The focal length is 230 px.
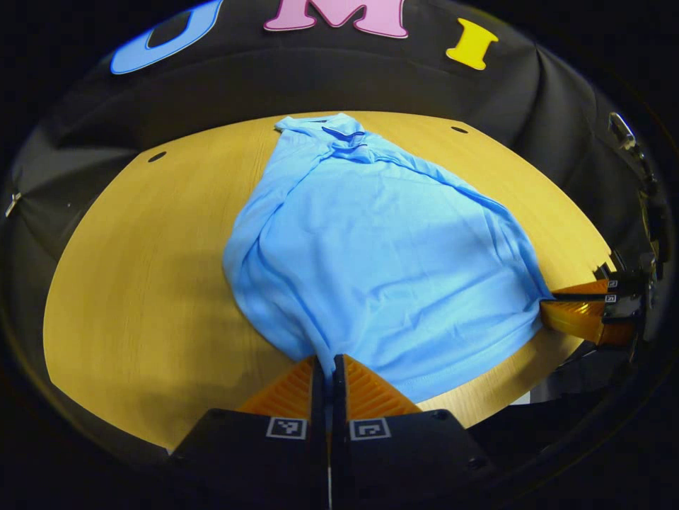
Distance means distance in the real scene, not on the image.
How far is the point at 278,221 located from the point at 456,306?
0.596 feet

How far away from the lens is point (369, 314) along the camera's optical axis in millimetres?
153

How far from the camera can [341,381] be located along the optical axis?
0.101 meters

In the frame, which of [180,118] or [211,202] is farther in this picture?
[180,118]

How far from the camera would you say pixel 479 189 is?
0.282 m

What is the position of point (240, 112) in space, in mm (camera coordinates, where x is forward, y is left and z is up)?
(450, 258, 437)

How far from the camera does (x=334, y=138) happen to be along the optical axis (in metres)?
0.326

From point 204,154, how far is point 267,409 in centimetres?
47.4

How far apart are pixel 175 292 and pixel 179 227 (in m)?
0.099

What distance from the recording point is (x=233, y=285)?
0.165m

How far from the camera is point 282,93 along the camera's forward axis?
42.8 cm

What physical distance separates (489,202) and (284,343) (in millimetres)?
290

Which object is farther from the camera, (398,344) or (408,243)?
(408,243)

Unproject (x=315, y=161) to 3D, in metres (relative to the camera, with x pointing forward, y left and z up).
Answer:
(0.278, 0.031, 0.141)

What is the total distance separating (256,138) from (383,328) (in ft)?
1.471

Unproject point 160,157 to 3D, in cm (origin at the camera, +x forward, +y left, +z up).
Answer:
(37.3, 43.2, 27.5)

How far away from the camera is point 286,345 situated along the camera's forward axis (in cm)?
13.8

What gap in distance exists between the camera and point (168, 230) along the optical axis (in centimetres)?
21.1

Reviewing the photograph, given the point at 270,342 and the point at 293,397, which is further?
the point at 270,342

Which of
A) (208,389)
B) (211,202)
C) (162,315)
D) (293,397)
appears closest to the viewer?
(293,397)

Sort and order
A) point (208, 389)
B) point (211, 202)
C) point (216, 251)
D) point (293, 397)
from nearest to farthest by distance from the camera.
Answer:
point (293, 397) < point (208, 389) < point (216, 251) < point (211, 202)

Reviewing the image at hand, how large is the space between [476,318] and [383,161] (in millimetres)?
259

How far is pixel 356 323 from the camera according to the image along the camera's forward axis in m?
0.148
